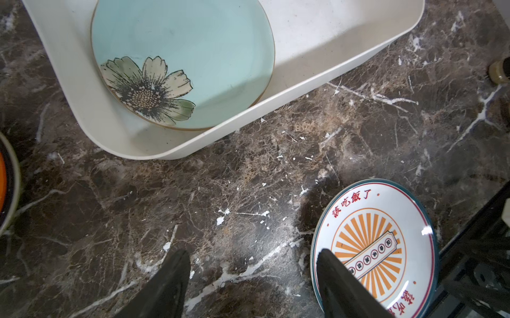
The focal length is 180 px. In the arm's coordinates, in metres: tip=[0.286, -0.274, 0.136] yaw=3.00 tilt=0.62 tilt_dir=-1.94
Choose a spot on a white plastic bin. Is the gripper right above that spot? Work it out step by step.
White plastic bin: at (330, 34)
Spot straight below the gripper: (234, 219)
Error right in the picture: about 0.136 m
Error up in the picture: about 0.241 m
Picture right, in the arm's axes = (cos(yaw), sin(yaw)) = (cos(3.00), sin(3.00)) = (-0.990, 0.141)
Picture up, in the arm's axes = (-sin(yaw), cos(yaw)) = (-0.141, -0.990)
Move = error right * picture right + error up * picture up = 0.136 * (-0.990, 0.141) + 0.241 * (-0.141, -0.990) = (-0.169, -0.219) m
Target = tip + move = (0.286, -0.274) + (-0.169, -0.219) = (0.117, -0.493) m
Distance to move = sqrt((-0.169)^2 + (-0.219)^2) = 0.277 m
Lined up (within 0.02 m)? 0.277 >= 0.02, so no
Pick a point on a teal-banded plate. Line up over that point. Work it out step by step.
Teal-banded plate: at (185, 56)
Spot straight below the gripper: (234, 219)
Error right in the picture: about -0.060 m
Error up in the picture: about 0.176 m
Picture right, in the arm's axes = (cos(yaw), sin(yaw)) = (cos(3.00), sin(3.00)) = (-0.990, 0.141)
Picture up, in the arm's axes = (-sin(yaw), cos(yaw)) = (-0.141, -0.990)
Move = error right * picture right + error up * picture up = -0.060 * (-0.990, 0.141) + 0.176 * (-0.141, -0.990) = (0.035, -0.183) m
Target = tip + move = (0.286, -0.274) + (0.035, -0.183) = (0.321, -0.457) m
Distance to move = sqrt(0.035^2 + (-0.183)^2) = 0.186 m
Lined up to begin with (within 0.02 m)? 0.186 >= 0.02, so no
